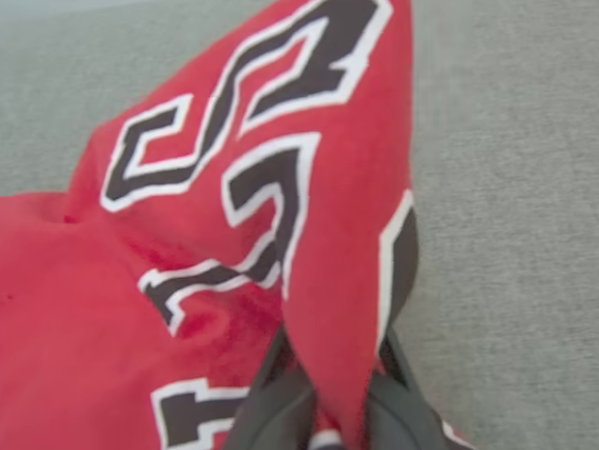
point [19, 28] distance to camera: 12.0in.
point [569, 355] distance to camera: 6.4in.
point [90, 35] distance to camera: 11.2in.
point [519, 260] distance to camera: 7.1in.
point [435, 45] distance to camera: 9.3in.
point [582, 198] distance to camera: 7.4in.
depth at point [578, 263]: 7.0in.
